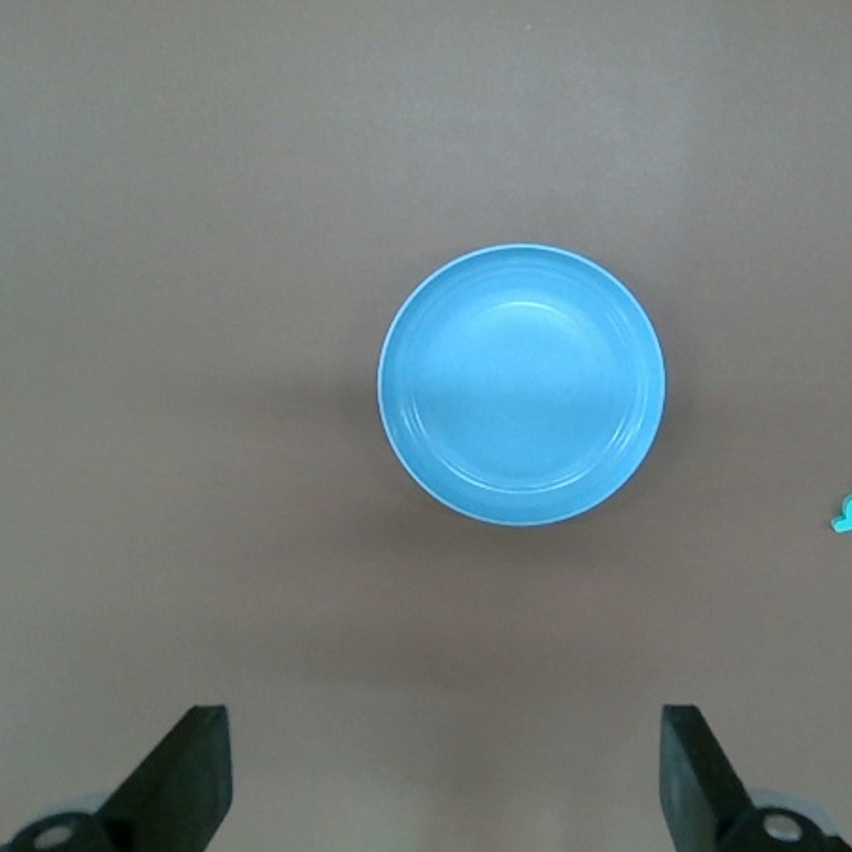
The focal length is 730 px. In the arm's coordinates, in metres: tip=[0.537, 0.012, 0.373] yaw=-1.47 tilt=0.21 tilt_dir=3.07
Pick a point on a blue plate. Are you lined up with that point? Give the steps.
Blue plate: pixel (522, 361)
Going straight down, the gripper lands at: (496, 380)
Offset right in the picture: about 0.018 m
Offset up in the picture: about 0.013 m
Picture right, in the arm's axes = (cos(yaw), sin(yaw)) = (cos(-1.47), sin(-1.47)) = (0.101, -0.995)
Picture up, in the arm's axes = (-sin(yaw), cos(yaw)) = (0.995, 0.101)
Move = offset right * picture right + offset up * picture up = 0.018 * (0.101, -0.995) + 0.013 * (0.995, 0.101) = (0.015, -0.017) m
Goal = tip + move = (0.537, 0.012) + (0.015, -0.017) = (0.552, -0.005) m
Distance to move = sqrt(0.015^2 + (-0.017)^2) = 0.023 m
Lined up (within 0.02 m)? 0.023 >= 0.02, so no
